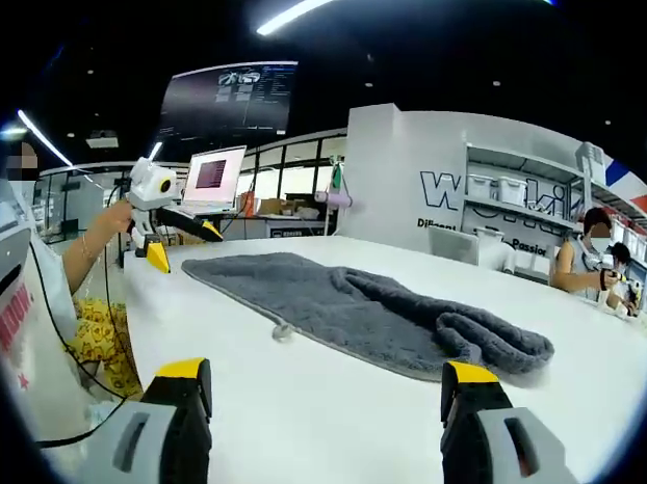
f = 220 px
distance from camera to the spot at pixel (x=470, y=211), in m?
2.198 meters
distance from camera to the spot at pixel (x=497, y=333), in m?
0.191 meters
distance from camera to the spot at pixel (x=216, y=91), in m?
0.654 meters
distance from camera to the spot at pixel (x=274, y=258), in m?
0.587 meters
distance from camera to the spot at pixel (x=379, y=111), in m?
2.618 meters
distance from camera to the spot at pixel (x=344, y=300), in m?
0.348 meters
